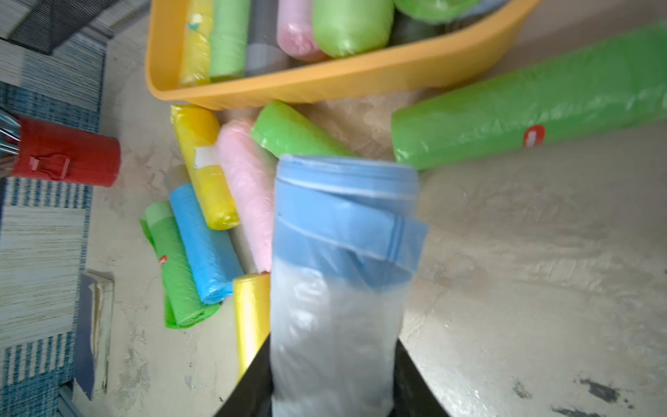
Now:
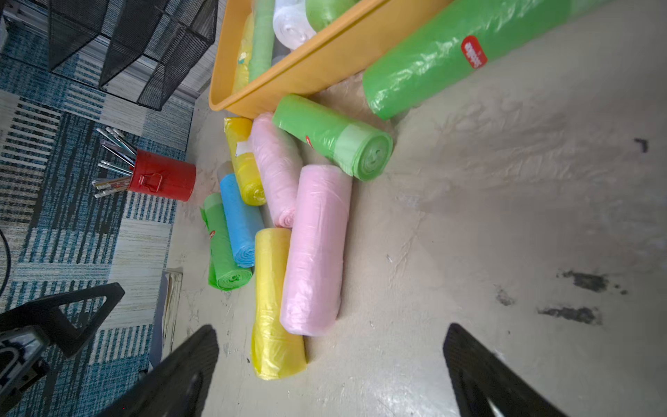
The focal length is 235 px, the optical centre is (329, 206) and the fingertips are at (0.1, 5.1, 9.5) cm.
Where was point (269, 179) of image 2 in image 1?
[252, 219]
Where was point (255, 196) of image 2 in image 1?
[225, 223]
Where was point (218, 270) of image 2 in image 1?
[177, 308]
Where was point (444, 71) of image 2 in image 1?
[490, 144]
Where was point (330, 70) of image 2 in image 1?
[336, 91]
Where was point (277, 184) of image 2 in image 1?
[263, 228]
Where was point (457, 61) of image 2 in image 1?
[509, 139]
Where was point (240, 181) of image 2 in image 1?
[205, 204]
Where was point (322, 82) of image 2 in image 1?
[322, 97]
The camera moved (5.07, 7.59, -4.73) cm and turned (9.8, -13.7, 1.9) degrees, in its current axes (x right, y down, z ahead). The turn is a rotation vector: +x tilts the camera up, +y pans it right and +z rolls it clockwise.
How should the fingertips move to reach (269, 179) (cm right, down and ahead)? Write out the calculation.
Match in image 1: (252, 219)
Lens distortion: small
Corrected for the turn = (252, 219) rotated by (-9.8, 13.7, -1.9) degrees = (311, 260)
Disparity in y = 260 − 179 = 81 px
Pixels from centre = 260 − 206 = 54 px
Depth = (focal length × move down − pixels from centre × move ahead) ÷ disparity = (235 × 7.59 − 54 × (-4.73)) ÷ 81 = (1783.65 − (-255.42)) ÷ 81 = 2039.07 ÷ 81 = 25.2 cm
Right of the camera ≈ -6.4 cm
Down from the camera ≈ -2.7 cm
Offset = (right, down, depth) − fingertips = (-6.4, -2.7, 25.2) − (0.1, 5.1, 9.5) = (-6.5, -7.8, 15.7) cm
Between the fingers? no
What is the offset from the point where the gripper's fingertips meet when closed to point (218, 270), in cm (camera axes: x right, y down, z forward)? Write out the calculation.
Match in image 1: (177, 308)
Lens distortion: small
Corrected for the turn = (177, 308) rotated by (-9.8, 13.7, -1.9) degrees = (242, 349)
Disparity in y = 349 − 270 = 79 px
Pixels from centre = 349 − 206 = 143 px
Depth = (focal length × move down − pixels from centre × move ahead) ÷ disparity = (235 × 7.59 − 143 × (-4.73)) ÷ 79 = (1783.65 − (-676.39)) ÷ 79 = 2460.04 ÷ 79 = 31.1 cm
Right of the camera ≈ -14.7 cm
Down from the camera ≈ 7.8 cm
Offset = (right, down, depth) − fingertips = (-14.7, 7.8, 31.1) − (0.1, 5.1, 9.5) = (-14.8, 2.7, 21.6) cm
Between the fingers? no
